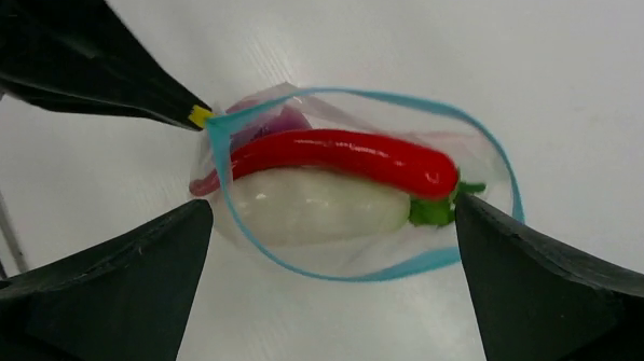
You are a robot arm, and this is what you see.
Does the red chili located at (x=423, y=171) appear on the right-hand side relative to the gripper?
Yes
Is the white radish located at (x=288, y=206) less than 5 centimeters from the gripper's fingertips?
No
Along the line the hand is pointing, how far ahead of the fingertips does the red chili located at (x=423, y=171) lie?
63 millimeters
